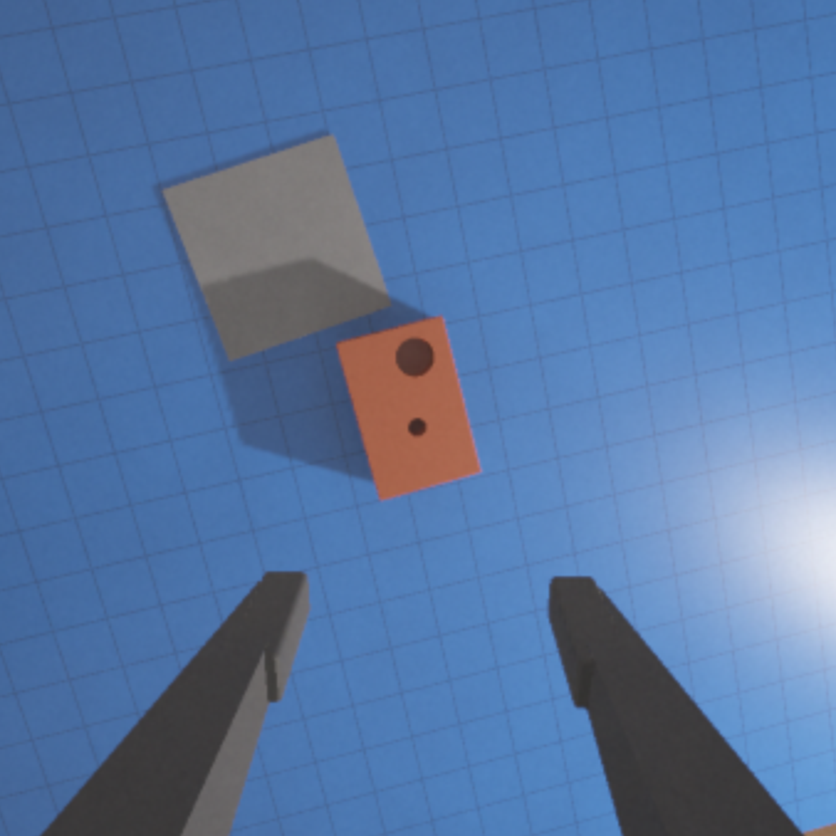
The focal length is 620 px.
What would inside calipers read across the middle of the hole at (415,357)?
1.9 cm
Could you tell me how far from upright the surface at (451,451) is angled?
90°
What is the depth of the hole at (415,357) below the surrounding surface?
1.6 cm
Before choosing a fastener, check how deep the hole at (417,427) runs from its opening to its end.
1.4 cm
